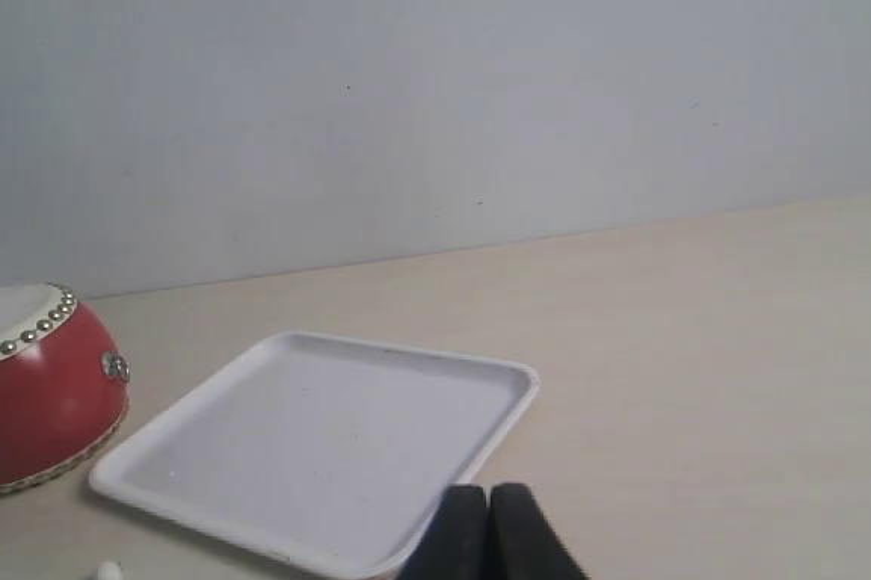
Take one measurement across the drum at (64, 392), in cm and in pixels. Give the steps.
Real size ≈ 13.3 cm
Edge pixels: (64, 287), (64, 472)
Size in pixels = 472 - 287 = 185 px
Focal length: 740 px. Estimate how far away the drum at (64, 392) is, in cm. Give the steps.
Depth = focal length · real size / size in pixels = 740 · 13.3 / 185 = 53.2 cm
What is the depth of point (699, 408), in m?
0.448
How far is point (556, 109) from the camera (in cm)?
63.9
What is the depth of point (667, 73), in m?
0.611
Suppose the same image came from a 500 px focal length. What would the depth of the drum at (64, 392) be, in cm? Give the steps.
Depth = focal length · real size / size in pixels = 500 · 13.3 / 185 = 35.9 cm
